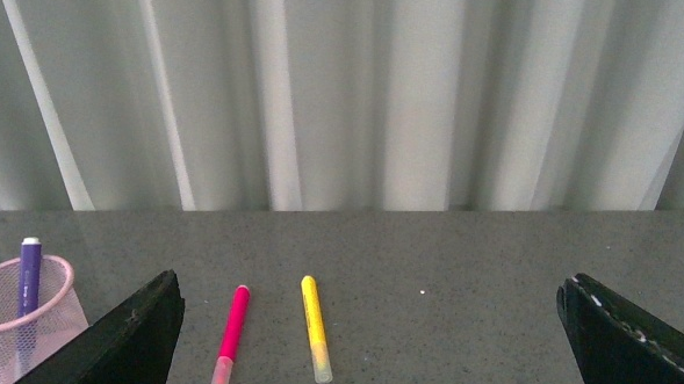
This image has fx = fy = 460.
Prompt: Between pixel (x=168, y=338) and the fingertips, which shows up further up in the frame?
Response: the fingertips

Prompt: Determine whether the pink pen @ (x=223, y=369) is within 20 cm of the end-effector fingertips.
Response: no

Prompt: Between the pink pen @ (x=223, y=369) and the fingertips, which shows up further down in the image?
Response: the pink pen @ (x=223, y=369)

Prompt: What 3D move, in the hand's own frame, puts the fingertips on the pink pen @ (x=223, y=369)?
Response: left: 10.0 cm, down: 28.2 cm and forward: 19.8 cm

